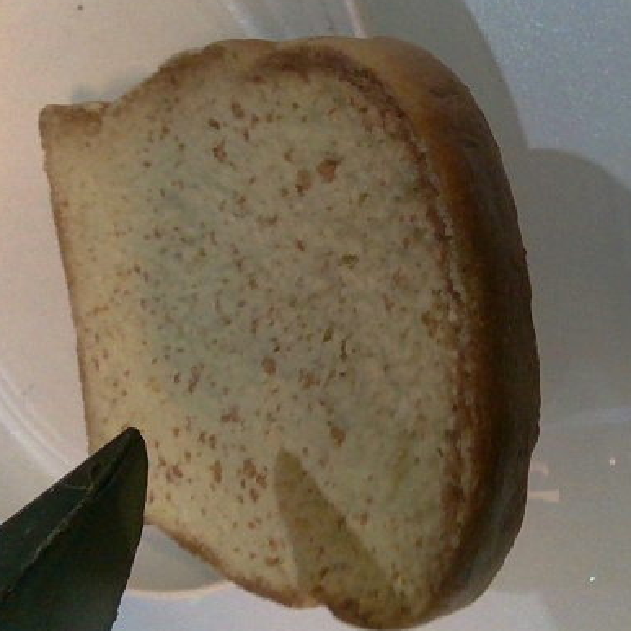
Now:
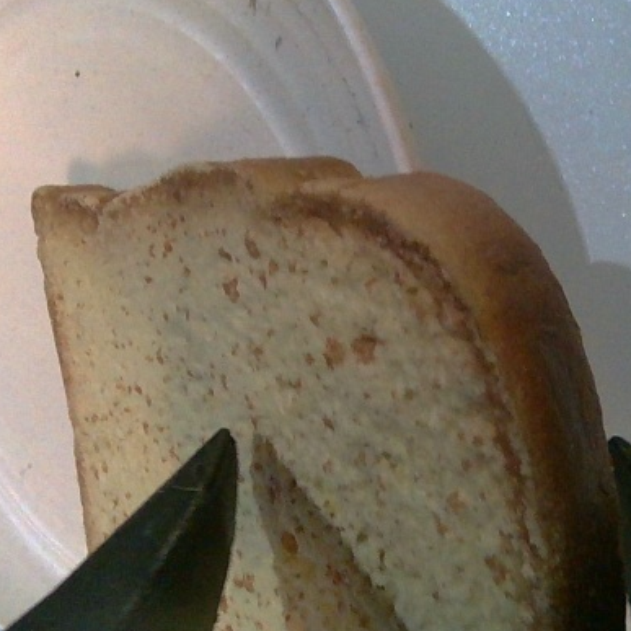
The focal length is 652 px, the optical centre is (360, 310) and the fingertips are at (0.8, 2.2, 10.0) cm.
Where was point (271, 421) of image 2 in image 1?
[253, 259]
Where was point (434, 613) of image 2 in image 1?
[384, 382]
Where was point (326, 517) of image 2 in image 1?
[299, 329]
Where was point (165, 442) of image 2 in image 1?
[161, 310]
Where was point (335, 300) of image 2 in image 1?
[304, 135]
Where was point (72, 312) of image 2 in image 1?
[76, 215]
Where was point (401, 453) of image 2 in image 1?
[357, 252]
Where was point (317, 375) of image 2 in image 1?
[290, 206]
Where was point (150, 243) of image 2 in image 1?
[149, 130]
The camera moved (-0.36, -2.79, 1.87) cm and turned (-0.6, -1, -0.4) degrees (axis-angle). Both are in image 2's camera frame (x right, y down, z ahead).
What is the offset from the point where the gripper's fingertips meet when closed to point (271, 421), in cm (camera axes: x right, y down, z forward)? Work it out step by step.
Same point in image 1: (253, 259)
Lens distortion: small
Without the rotation = (253, 259) rotated by (0.6, 1, 0.4) degrees = (265, 252)
Parallax in y = 252 - 421 = -169 px
Pixels from centre = 252 - 310 = -58 px
Depth = (focal length * move down - pixels from centre * move ahead) / parallax = (652 * (-2.79) - (-58) * 1.87) / (-169) = (-1819.08 - (-108.46)) / (-169) = -1710.62 / (-169) = 10.1 cm
Right of the camera = (x - centre x) * depth / focal length = (271 - 360) * 10.1 / 652 = -1.4 cm
Down from the camera = (y - centre y) * depth / focal length = (421 - 310) * 10.1 / 652 = 1.7 cm
Offset = (right, down, depth) - fingertips = (-1.4, 1.7, 10.1) - (0.8, 2.2, 10.0) = (-2.2, -0.5, 0.1) cm
Between the fingers? maybe
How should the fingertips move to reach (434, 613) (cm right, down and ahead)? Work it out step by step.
Same point in image 1: (384, 382)
Lens distortion: small
Without the rotation = (384, 382) rotated by (0.6, 1, 0.4) degrees = (395, 375)
Parallax in y = 375 - 613 = -238 px
Pixels from centre = 375 - 310 = 65 px
Depth = (focal length * move down - pixels from centre * move ahead) / parallax = (652 * (-2.79) - 65 * 1.87) / (-238) = (-1819.08 - 121.55) / (-238) = -1940.63 / (-238) = 8.2 cm
Right of the camera = (x - centre x) * depth / focal length = (434 - 360) * 8.2 / 652 = 0.9 cm
Down from the camera = (y - centre y) * depth / focal length = (613 - 310) * 8.2 / 652 = 3.8 cm
Offset = (right, down, depth) - fingertips = (0.9, 3.8, 8.2) - (0.8, 2.2, 10.0) = (0.1, 1.6, -1.8) cm
Between the fingers? yes
